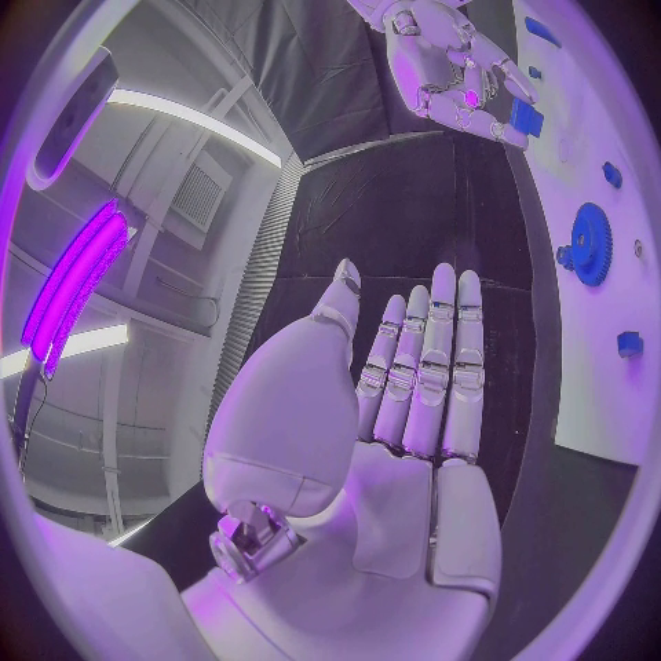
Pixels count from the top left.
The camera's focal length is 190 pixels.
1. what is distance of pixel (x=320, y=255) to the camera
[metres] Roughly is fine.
Approx. 1.03 m
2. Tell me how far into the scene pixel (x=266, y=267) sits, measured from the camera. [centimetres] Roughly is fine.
Approx. 135 cm
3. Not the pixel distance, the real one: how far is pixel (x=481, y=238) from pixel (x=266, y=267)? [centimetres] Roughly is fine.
Approx. 137 cm
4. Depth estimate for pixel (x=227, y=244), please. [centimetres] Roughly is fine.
Approx. 183 cm
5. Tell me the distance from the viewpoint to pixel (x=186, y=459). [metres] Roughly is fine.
Approx. 1.52 m
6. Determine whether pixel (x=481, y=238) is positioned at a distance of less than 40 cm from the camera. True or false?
False
